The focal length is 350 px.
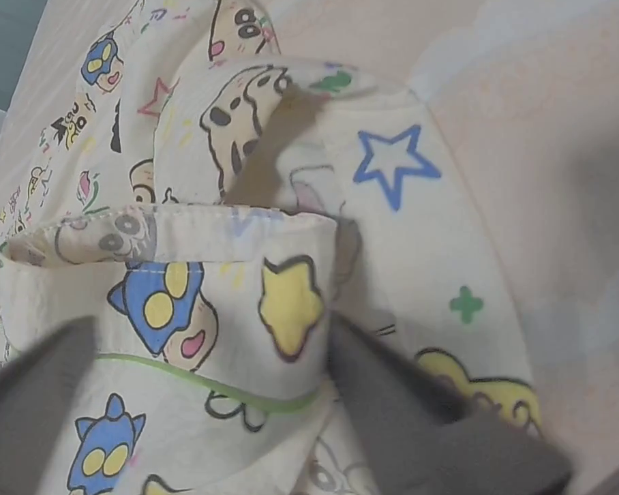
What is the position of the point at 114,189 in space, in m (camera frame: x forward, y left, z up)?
(0.177, 0.108, 0.029)

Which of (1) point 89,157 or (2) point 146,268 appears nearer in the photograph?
(2) point 146,268

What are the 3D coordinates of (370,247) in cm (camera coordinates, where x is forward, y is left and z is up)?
(10.0, -1.6, 0.0)

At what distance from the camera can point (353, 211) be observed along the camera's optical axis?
0.102m

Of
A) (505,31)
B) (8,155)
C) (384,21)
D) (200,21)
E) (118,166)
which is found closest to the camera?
(505,31)

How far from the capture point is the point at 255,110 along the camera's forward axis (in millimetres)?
97

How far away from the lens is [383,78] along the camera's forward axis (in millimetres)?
106

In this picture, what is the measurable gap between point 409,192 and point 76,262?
0.384ft

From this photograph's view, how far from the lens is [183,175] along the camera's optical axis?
4.85 inches

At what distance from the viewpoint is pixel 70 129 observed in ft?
0.724

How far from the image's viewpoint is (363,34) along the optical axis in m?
0.111

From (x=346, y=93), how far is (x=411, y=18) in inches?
1.35

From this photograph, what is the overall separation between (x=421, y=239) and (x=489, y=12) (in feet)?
0.219

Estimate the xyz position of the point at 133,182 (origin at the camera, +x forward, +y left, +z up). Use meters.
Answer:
(0.148, 0.080, 0.027)

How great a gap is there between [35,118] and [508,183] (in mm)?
542

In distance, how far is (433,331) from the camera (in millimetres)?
90

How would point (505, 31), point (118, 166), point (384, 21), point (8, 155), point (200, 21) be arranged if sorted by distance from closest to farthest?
1. point (505, 31)
2. point (384, 21)
3. point (200, 21)
4. point (118, 166)
5. point (8, 155)

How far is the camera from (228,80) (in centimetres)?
11.2

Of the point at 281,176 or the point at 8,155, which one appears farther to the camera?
the point at 8,155

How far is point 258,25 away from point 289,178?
0.082 meters

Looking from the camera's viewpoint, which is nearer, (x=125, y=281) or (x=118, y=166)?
(x=125, y=281)

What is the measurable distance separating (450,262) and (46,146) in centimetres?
33.4

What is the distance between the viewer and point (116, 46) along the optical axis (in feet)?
0.669
